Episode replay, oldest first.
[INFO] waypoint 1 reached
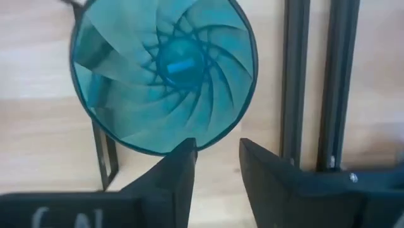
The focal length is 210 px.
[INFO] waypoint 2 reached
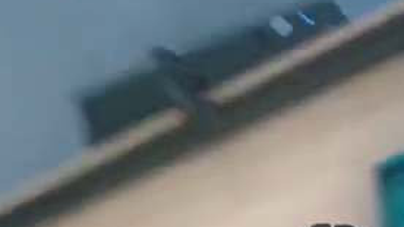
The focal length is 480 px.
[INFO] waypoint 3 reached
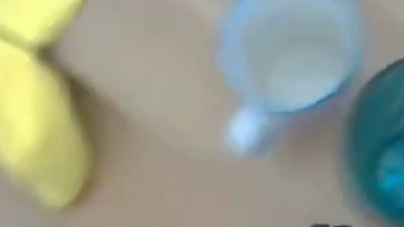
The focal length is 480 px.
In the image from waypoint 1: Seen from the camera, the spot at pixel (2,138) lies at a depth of 9 inches.
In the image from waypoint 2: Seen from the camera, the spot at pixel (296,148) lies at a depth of 13 inches.
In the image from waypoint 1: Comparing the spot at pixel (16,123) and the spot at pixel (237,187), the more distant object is the spot at pixel (237,187).
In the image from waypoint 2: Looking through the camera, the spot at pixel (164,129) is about 15 inches away.
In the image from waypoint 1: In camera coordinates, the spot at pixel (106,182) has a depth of 10 inches.
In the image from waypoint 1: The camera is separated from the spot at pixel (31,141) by 9 inches.
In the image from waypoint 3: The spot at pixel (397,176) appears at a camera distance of 14 inches.
